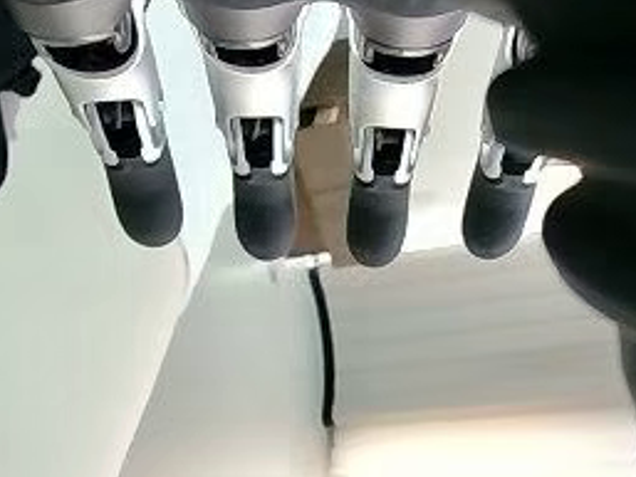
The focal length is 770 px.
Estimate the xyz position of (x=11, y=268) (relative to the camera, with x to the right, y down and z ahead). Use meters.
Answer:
(-0.184, 0.018, 0.469)

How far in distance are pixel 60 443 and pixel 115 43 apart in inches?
16.60

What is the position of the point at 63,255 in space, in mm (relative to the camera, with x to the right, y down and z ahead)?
(-169, 12, 522)

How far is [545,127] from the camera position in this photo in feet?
0.225

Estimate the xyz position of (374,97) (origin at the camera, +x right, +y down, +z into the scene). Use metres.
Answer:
(0.011, -0.028, 0.170)

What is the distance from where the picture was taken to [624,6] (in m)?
0.060

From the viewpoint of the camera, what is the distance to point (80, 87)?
5.41 inches

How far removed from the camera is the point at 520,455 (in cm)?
211.6

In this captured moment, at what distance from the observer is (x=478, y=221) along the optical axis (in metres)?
0.184

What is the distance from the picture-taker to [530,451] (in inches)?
83.39

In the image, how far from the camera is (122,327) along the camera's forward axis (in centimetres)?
58.8

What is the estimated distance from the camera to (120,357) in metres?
0.580

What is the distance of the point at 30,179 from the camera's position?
0.503 m

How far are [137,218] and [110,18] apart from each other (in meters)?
0.061
